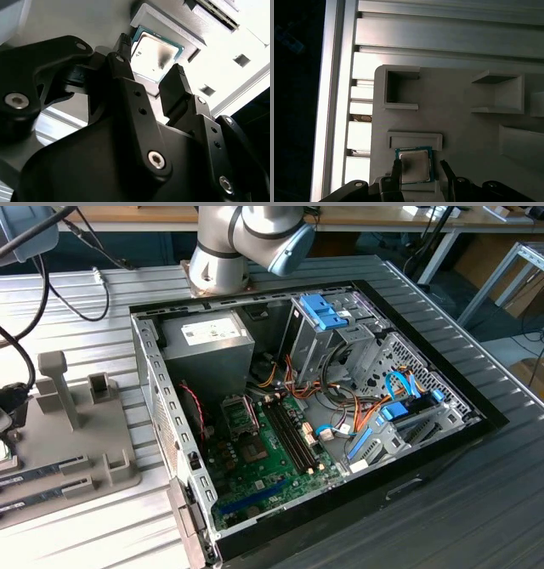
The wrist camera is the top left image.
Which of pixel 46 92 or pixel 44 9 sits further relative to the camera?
pixel 44 9

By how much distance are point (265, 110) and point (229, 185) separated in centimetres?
136.2

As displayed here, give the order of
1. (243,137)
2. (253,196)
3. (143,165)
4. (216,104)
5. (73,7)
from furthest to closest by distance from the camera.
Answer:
(216,104) > (73,7) > (243,137) > (253,196) > (143,165)

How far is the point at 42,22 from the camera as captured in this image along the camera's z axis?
0.158 meters

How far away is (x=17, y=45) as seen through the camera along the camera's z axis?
170 millimetres

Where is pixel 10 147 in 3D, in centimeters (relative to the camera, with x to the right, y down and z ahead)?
(-4.0, 1.5, 6.6)

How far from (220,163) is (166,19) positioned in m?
0.102

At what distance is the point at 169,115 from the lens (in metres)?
0.141

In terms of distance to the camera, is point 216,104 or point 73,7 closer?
point 73,7

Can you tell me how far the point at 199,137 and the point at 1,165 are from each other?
80 mm

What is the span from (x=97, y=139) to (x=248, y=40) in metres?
0.155

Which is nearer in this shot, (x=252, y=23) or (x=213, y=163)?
(x=213, y=163)

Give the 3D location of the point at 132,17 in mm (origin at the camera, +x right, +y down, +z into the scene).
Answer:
(-1, -58, 145)

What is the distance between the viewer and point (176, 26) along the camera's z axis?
0.485 feet

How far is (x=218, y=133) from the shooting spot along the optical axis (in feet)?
0.340

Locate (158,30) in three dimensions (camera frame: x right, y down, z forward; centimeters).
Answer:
(1.7, -5.0, 15.0)

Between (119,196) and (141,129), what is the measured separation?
2.5 centimetres

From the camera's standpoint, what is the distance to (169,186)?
7.1 centimetres

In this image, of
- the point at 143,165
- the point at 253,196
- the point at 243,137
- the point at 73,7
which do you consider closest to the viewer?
the point at 143,165

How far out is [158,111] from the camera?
0.689 feet

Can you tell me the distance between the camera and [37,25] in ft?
0.523

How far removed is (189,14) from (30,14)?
117 mm

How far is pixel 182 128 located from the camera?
118mm
